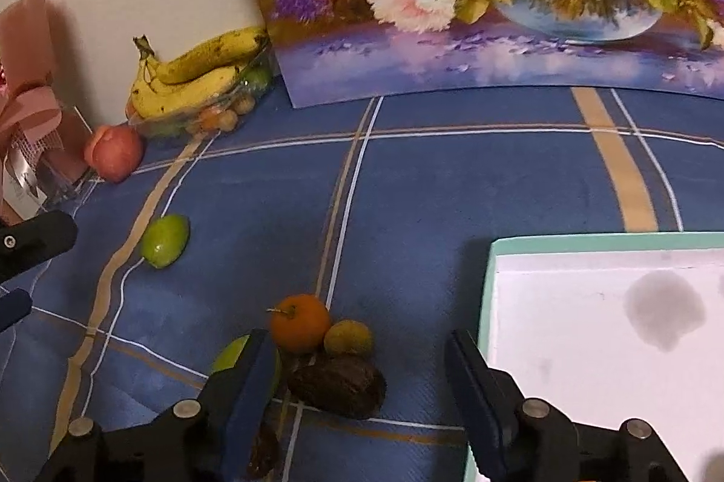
Question: Any idea how wide the partly hidden orange located at (x=299, y=319) is?
Answer: 3.5 cm

Question: Calculate the distance from the small yellow fruit located at (x=350, y=338) to the partly hidden orange located at (x=299, y=319).
Answer: 3.1 cm

